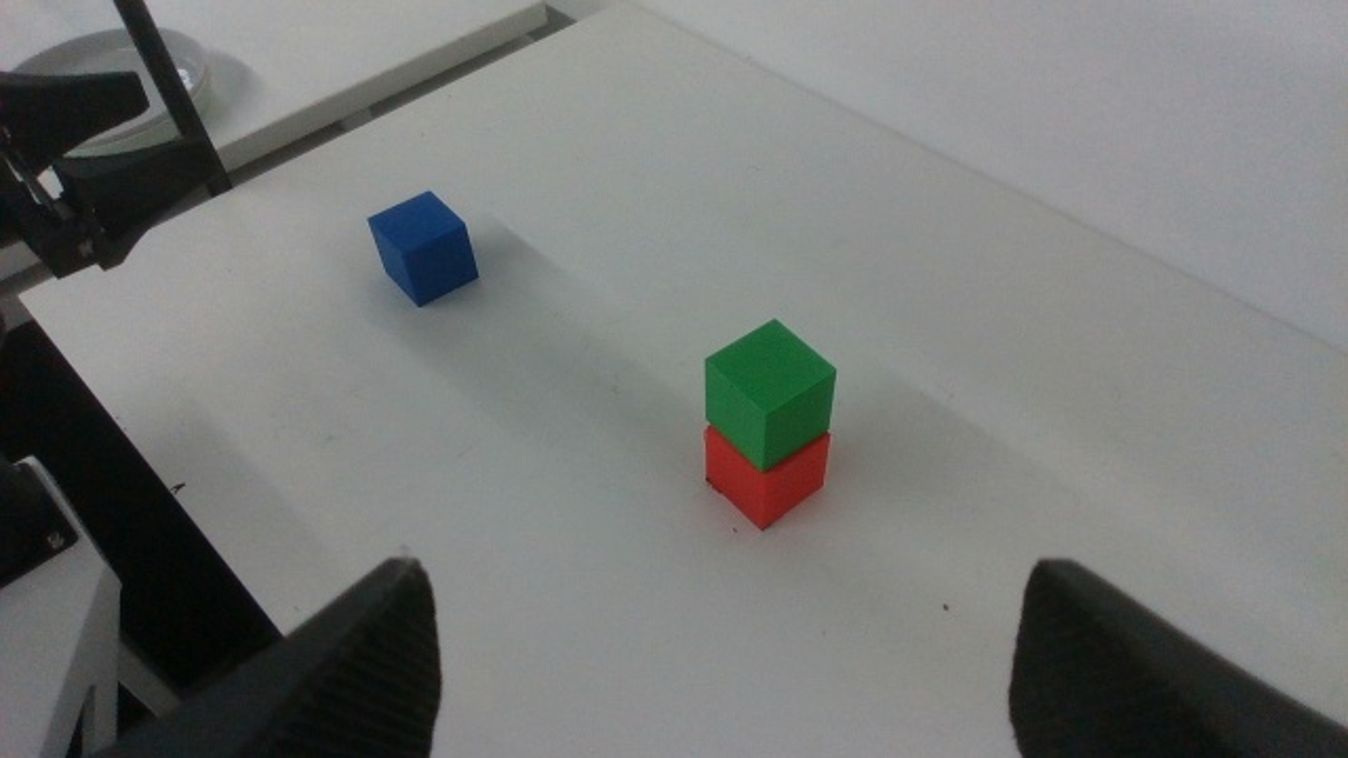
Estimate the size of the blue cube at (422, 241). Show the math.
Actual span: about 6.9 cm
Endpoints: (404, 200), (445, 293)
Apparent span = sqrt((445 - 404)^2 + (293 - 200)^2) = 102 px
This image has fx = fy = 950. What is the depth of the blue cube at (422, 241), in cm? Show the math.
Depth = focal length * actual span / apparent span = 950 * 6.9 / 102 = 64.3 cm
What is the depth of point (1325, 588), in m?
0.519
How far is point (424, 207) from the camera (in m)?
0.668
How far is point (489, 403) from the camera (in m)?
0.618
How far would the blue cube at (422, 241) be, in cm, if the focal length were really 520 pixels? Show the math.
Depth = focal length * actual span / apparent span = 520 * 6.9 / 102 = 35.2 cm
